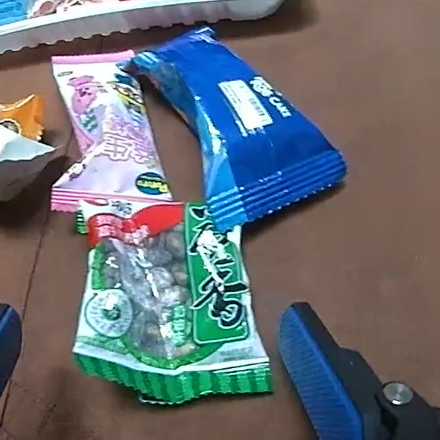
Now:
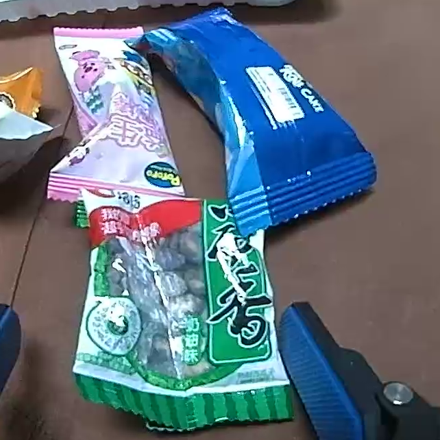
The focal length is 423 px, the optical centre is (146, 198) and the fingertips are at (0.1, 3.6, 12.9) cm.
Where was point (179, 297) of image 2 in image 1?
[167, 288]
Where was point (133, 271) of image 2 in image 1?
[125, 267]
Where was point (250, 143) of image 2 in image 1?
[223, 150]
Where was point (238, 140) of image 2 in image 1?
[213, 148]
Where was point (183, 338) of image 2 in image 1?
[171, 323]
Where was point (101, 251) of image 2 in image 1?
[97, 251]
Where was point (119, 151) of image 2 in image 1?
[112, 165]
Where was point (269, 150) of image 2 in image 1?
[240, 155]
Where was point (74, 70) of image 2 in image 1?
[71, 95]
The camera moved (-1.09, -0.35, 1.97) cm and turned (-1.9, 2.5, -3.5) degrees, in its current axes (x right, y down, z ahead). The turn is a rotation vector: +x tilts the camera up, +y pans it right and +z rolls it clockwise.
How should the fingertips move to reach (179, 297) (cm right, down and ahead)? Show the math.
Match in image 1: (167, 288)
Lens distortion: small
Without the rotation = (167, 288) rotated by (1.9, -2.5, 3.5) degrees = (143, 274)
Disparity in x = 143 - 179 = -36 px
Pixels from centre = 143 - 146 = -3 px
Depth = (focal length · move right - pixels from centre · move ahead) / disparity = (423 · (-1.09) - (-3) · 1.97) / (-36) = (-461.07 - (-5.91)) / (-36) = -455.16 / (-36) = 12.6 cm
Right of the camera = (x - centre x) · depth / focal length = (179 - 146) · 12.6 / 423 = 1.0 cm
Down from the camera = (y - centre y) · depth / focal length = (297 - 198) · 12.6 / 423 = 2.9 cm
From the fingertips = (right, down, depth) - fingertips = (1.0, 2.9, 12.6) - (0.1, 3.6, 12.9) = (0.9, -0.7, -0.3) cm
Between the fingers? yes
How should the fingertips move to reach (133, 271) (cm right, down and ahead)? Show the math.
Match in image 1: (125, 267)
Lens distortion: small
Without the rotation = (125, 267) rotated by (1.9, -2.5, 3.5) degrees = (103, 251)
Disparity in x = 103 - 133 = -30 px
Pixels from centre = 103 - 146 = -43 px
Depth = (focal length · move right - pixels from centre · move ahead) / disparity = (423 · (-1.09) - (-43) · 1.97) / (-30) = (-461.07 - (-84.71)) / (-30) = -376.36 / (-30) = 12.5 cm
Right of the camera = (x - centre x) · depth / focal length = (133 - 146) · 12.5 / 423 = -0.4 cm
Down from the camera = (y - centre y) · depth / focal length = (271 - 198) · 12.5 / 423 = 2.2 cm
From the fingertips = (right, down, depth) - fingertips = (-0.4, 2.2, 12.5) - (0.1, 3.6, 12.9) = (-0.5, -1.4, -0.4) cm
Between the fingers? maybe
